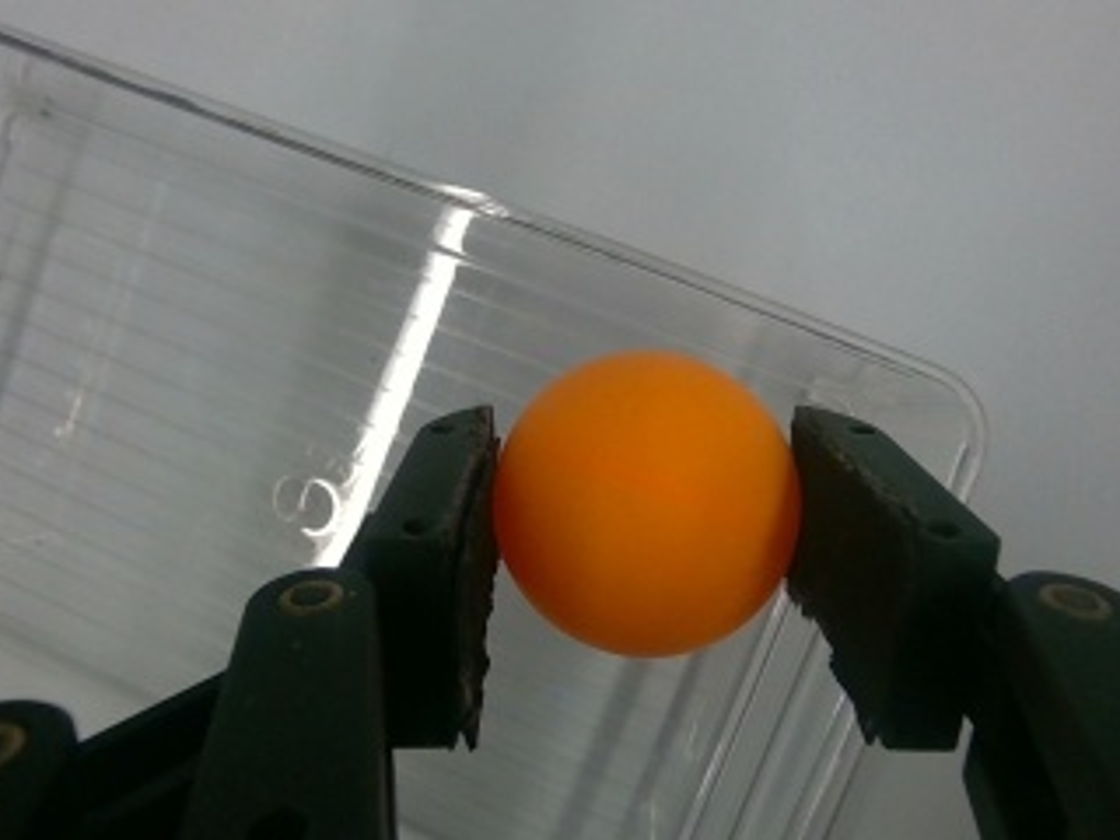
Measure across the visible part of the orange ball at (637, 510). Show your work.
Real size: about 3.4 cm
Edges: (526, 594), (766, 414)
Size in pixels = sqrt((766 - 526)^2 + (594 - 414)^2) = 300 px
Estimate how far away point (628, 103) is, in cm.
19.5
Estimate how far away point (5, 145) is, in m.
0.222
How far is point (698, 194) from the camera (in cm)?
19.3
